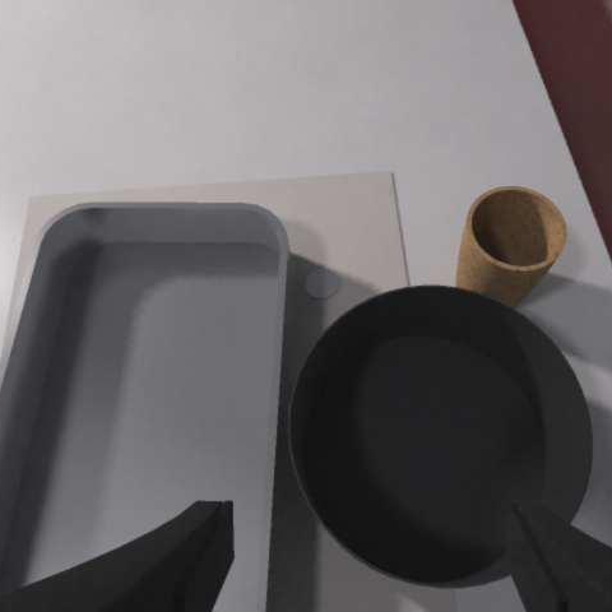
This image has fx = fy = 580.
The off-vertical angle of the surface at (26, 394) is 0°.
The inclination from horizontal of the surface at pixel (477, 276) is 87°.
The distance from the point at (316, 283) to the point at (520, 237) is 5.8 in.
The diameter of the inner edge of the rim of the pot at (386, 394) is 6.1 in.
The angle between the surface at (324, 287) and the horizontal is 0°.
